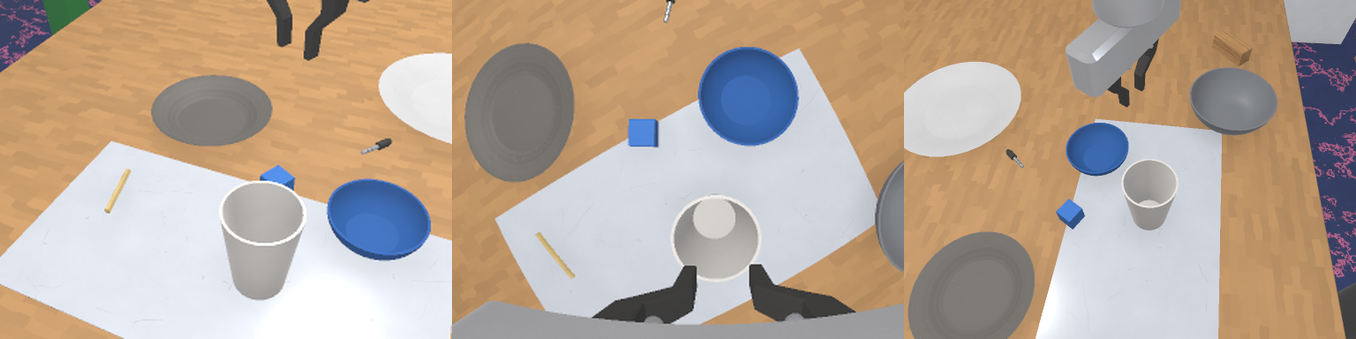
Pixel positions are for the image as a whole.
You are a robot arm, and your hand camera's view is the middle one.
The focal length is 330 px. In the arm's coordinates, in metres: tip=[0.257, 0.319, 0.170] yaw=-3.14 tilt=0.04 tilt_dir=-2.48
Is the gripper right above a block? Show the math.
Block: at (643, 133)
Going straight down, the gripper lands at: (714, 197)
Gap right in the image ~ -0.080 m
Gap up in the image ~ 0.078 m
Image right, in the arm's axes = (cos(yaw), sin(yaw)) = (cos(-3.14), sin(-3.14)) = (-1.000, -0.002)
Image up, in the arm's axes = (-sin(yaw), cos(yaw)) = (0.002, -1.000)
Move = gap right * image right + gap up * image up = -0.080 * (-1.000, -0.002) + 0.078 * (0.002, -1.000) = (0.080, -0.078) m
Goal = tip + move = (0.257, 0.319) + (0.080, -0.078) = (0.337, 0.241) m
Distance to move = sqrt(0.080**2 + (-0.078)**2) = 0.112 m
Lined up (within 0.02 m)? 0.112 >= 0.02, so no
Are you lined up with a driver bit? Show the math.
Driver bit: at (555, 254)
Going straight down, the gripper lands at: (714, 197)
Gap right in the image ~ -0.214 m
Gap up in the image ~ -0.079 m
Image right, in the arm's axes = (cos(yaw), sin(yaw)) = (cos(-3.14), sin(-3.14)) = (-1.000, -0.002)
Image up, in the arm's axes = (-sin(yaw), cos(yaw)) = (0.002, -1.000)
Move = gap right * image right + gap up * image up = -0.214 * (-1.000, -0.002) + (-0.079) * (0.002, -1.000) = (0.214, 0.079) m
Goal = tip + move = (0.257, 0.319) + (0.214, 0.079) = (0.471, 0.398) m
Distance to move = sqrt(0.214**2 + 0.079**2) = 0.228 m
Lined up (within 0.02 m)? 0.228 >= 0.02, so no
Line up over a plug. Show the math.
Plug: at (670, 2)
Going straight down, the gripper lands at: (714, 197)
Gap right in the image ~ -0.054 m
Gap up in the image ~ 0.251 m
Image right, in the arm's axes = (cos(yaw), sin(yaw)) = (cos(-3.14), sin(-3.14)) = (-1.000, -0.002)
Image up, in the arm's axes = (-sin(yaw), cos(yaw)) = (0.002, -1.000)
Move = gap right * image right + gap up * image up = -0.054 * (-1.000, -0.002) + 0.251 * (0.002, -1.000) = (0.055, -0.251) m
Goal = tip + move = (0.257, 0.319) + (0.055, -0.251) = (0.312, 0.068) m
Distance to move = sqrt(0.055**2 + (-0.251)**2) = 0.257 m
Already lined up (within 0.02 m)? 0.257 >= 0.02, so no
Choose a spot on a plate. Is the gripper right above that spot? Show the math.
Plate: at (520, 112)
Going straight down, the gripper lands at: (714, 197)
Gap right in the image ~ -0.265 m
Gap up in the image ~ 0.112 m
Image right, in the arm's axes = (cos(yaw), sin(yaw)) = (cos(-3.14), sin(-3.14)) = (-1.000, -0.002)
Image up, in the arm's axes = (-sin(yaw), cos(yaw)) = (0.002, -1.000)
Move = gap right * image right + gap up * image up = -0.265 * (-1.000, -0.002) + 0.112 * (0.002, -1.000) = (0.265, -0.111) m
Goal = tip + move = (0.257, 0.319) + (0.265, -0.111) = (0.522, 0.208) m
Distance to move = sqrt(0.265**2 + (-0.111)**2) = 0.287 m
Lined up (within 0.02 m)? 0.287 >= 0.02, so no
